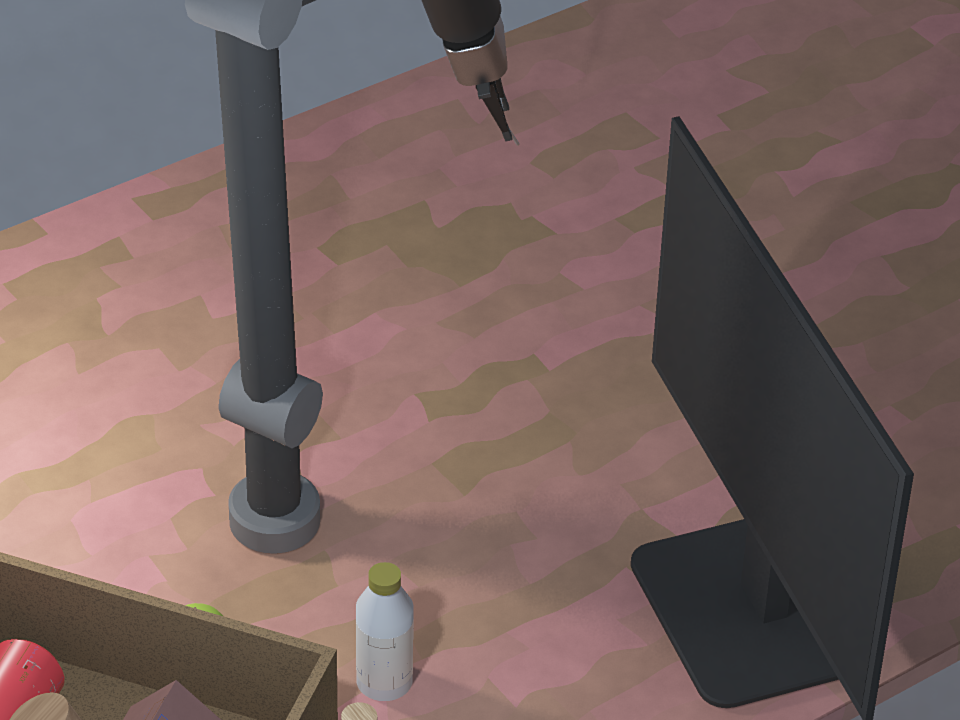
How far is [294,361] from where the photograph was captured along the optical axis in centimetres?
286.9

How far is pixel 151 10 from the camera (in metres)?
5.10

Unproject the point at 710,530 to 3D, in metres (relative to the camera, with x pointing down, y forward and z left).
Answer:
(0.169, 3.019, -0.228)

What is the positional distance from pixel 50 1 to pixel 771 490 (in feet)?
8.59

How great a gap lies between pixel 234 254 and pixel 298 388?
0.576 ft

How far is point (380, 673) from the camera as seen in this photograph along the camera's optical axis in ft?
9.29

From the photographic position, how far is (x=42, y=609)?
284.0 cm

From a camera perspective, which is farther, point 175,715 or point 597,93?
point 597,93

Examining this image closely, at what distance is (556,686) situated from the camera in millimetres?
2876

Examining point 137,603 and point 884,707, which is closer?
point 137,603

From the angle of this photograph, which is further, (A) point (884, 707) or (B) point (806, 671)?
(A) point (884, 707)

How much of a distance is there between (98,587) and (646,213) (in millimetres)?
888

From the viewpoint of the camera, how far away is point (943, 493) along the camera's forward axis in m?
3.08

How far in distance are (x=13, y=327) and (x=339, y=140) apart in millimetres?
469

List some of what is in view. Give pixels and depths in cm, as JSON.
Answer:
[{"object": "monitor", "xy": [772, 465], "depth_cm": 278.2}]

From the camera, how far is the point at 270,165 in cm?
267.8

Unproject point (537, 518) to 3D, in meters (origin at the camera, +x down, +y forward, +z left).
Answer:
(0.158, 3.040, -0.057)

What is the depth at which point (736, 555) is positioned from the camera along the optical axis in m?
2.99
